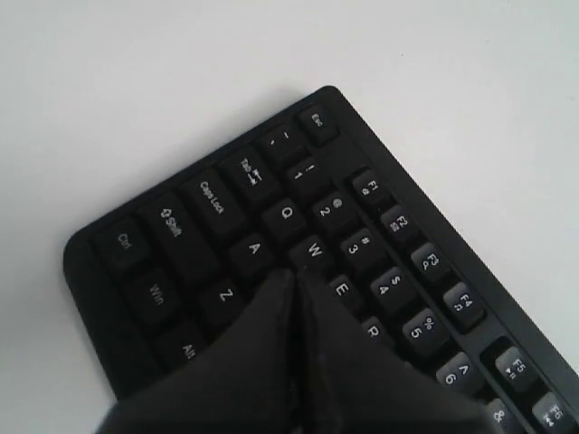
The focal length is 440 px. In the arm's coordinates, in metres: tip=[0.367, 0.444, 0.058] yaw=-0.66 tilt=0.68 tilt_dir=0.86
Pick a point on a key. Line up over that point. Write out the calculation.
Key: pixel (427, 334)
Where the gripper would land: (282, 330)
Gap right in the image ≈ 0.054 m
Gap up in the image ≈ -0.001 m
Image right, in the arm's axes = (cos(yaw), sin(yaw)) = (cos(-0.66), sin(-0.66)) = (0.790, -0.613)
Image up, in the arm's axes = (-sin(yaw), cos(yaw)) = (0.613, 0.790)
Move = gap right × image right + gap up × image up = 0.054 × (0.790, -0.613) + (-0.001) × (0.613, 0.790) = (0.042, -0.034) m
Target = tip + move = (0.367, 0.444) + (0.042, -0.034) = (0.409, 0.410) m
Length of the move = √(0.042² + (-0.034)²) = 0.054 m
Lined up to begin with (within 0.02 m)? 0.054 ≥ 0.02, so no
